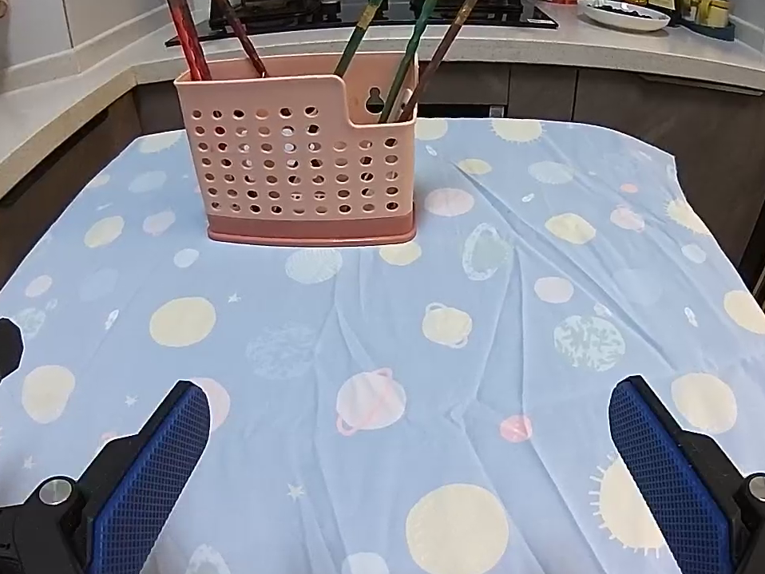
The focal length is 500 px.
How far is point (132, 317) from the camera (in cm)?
33.7
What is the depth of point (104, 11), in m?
0.81
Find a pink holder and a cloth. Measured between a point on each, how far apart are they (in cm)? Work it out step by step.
Pink holder: at (293, 160), depth ~ 36.5 cm
Cloth: at (408, 545), depth ~ 21.4 cm
Gap in the image plane ~ 23.1 cm
Depth gap = 36.5 - 21.4 = 15.1 cm
Total distance = sqrt(gap in the image plane**2 + depth gap**2) = sqrt(23.1**2 + 15.1**2) = 27.6 cm
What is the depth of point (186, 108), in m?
0.34
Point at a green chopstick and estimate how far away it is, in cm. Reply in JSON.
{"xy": [422, 23], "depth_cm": 35.9}
